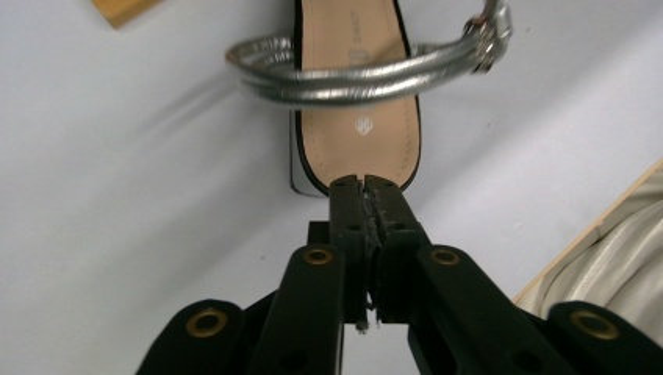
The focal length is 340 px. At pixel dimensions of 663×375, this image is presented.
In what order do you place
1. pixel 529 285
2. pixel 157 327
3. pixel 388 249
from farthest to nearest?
pixel 529 285 > pixel 157 327 > pixel 388 249

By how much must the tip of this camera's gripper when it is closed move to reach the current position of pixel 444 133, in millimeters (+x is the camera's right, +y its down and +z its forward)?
(57, -34, 88)

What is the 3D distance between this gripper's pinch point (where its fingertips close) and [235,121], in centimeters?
10.3

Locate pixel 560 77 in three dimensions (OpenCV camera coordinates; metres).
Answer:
(0.144, -0.070, 0.212)

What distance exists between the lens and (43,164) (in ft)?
0.557

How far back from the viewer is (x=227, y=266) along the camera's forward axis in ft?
0.587

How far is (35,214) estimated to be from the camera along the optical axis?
0.551 ft

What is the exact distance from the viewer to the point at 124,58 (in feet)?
0.584

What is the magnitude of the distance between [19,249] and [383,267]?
7.39 inches

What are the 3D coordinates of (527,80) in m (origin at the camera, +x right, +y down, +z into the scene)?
(0.121, -0.067, 0.209)

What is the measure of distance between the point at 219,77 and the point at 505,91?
16.9 centimetres

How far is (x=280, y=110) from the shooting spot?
18.8 centimetres

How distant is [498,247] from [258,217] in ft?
0.459

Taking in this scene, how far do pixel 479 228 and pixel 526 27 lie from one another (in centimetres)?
13.0

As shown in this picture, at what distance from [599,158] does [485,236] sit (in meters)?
0.093

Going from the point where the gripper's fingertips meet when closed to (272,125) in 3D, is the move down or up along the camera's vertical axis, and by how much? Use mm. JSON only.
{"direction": "up", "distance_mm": 36}

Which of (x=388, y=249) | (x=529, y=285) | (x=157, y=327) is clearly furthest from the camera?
(x=529, y=285)

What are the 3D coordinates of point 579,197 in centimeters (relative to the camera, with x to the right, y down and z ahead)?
(15.4, 0.6, 20.9)

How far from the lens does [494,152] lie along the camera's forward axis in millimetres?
203

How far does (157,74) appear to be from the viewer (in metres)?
0.180

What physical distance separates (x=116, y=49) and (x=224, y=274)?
5.19 inches

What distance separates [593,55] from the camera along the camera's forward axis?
0.216 m

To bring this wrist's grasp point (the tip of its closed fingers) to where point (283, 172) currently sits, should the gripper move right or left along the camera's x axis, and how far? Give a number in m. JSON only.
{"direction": "left", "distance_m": 0.036}

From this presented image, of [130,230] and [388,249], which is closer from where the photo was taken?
[388,249]

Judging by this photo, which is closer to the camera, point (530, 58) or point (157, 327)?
point (157, 327)

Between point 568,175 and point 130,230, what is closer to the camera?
point 130,230

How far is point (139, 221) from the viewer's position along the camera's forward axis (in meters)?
0.174
